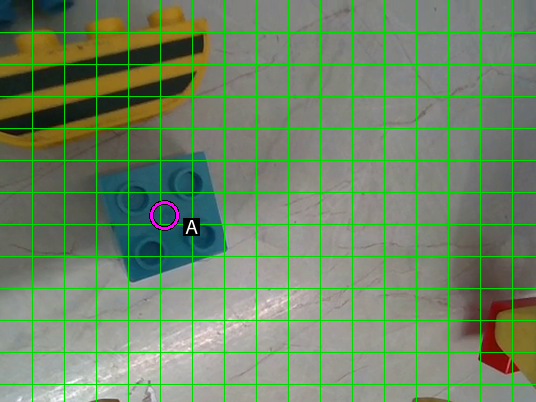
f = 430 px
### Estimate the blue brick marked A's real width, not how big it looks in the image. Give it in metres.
The real width of the blue brick marked A is roughly 0.031 m.

